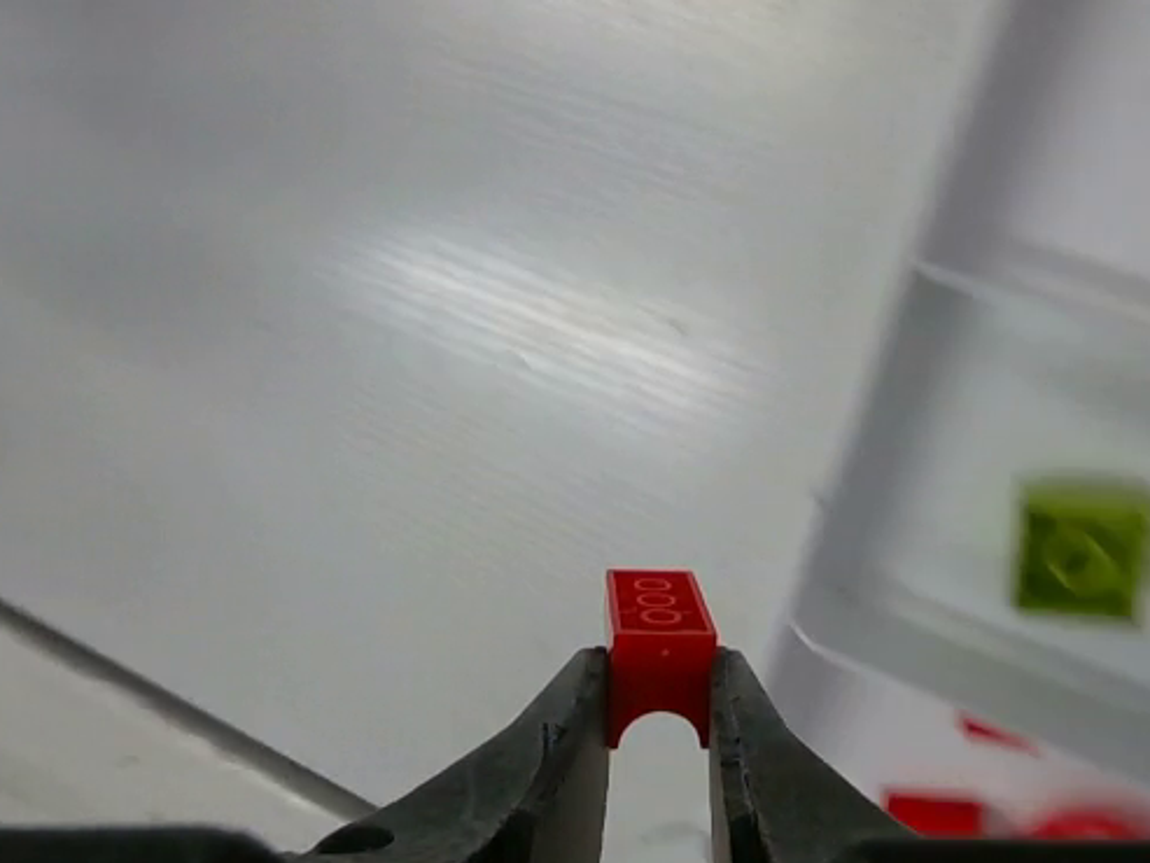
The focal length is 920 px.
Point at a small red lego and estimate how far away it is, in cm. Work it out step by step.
Location: (661, 619)
Opposite edges: (609, 658), (712, 658)
Size in the image = 712 − 609 = 103 px
Physical size ≈ 1.5 cm
Distance = focal length × physical size / size in the image = 920 × 1.5 / 103 = 13.4 cm
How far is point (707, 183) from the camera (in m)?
0.255
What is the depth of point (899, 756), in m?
0.299
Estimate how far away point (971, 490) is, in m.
0.258
